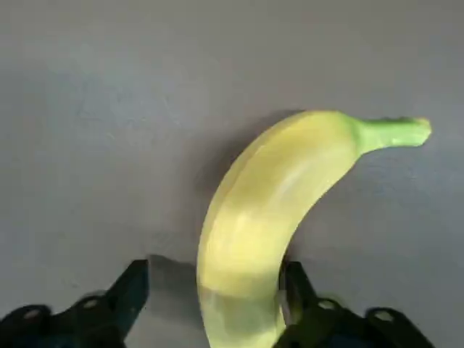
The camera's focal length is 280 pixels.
How far is it from the fingertips to the banana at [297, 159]?
A) 23 centimeters B) 13 centimeters C) 38 centimeters D) 8 centimeters
D
